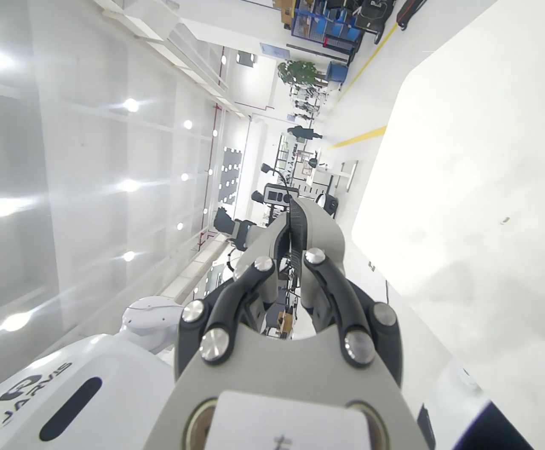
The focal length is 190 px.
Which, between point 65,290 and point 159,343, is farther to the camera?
point 65,290

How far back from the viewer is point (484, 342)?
0.245 metres

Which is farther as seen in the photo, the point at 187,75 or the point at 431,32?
the point at 187,75

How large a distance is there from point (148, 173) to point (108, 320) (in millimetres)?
3729

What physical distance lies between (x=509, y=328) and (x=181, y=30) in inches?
275.51

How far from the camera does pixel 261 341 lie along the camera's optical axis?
0.201ft

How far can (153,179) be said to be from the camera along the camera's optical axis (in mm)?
5305

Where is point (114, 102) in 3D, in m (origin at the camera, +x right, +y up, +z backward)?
(-3.796, 2.354, -4.125)

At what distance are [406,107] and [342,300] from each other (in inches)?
26.88

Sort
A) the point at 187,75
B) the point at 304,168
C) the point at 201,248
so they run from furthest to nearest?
the point at 201,248 → the point at 187,75 → the point at 304,168

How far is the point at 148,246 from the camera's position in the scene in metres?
5.466

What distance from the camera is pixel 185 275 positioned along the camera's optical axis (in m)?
6.773

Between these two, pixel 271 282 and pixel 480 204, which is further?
pixel 480 204

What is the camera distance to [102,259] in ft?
14.235

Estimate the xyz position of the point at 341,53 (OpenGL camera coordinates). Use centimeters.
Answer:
(115.5, 347.5, -418.9)

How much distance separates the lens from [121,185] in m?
4.521

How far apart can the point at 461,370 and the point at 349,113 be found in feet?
13.039

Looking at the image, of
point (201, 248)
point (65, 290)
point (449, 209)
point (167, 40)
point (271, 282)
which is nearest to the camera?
point (271, 282)

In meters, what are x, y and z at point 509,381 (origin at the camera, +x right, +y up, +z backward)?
(0.250, -0.193, -0.211)

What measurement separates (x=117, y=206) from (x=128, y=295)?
2.388 metres

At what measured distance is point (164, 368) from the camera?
1.173ft

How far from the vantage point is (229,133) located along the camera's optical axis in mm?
7593

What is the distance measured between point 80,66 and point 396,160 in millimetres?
5688
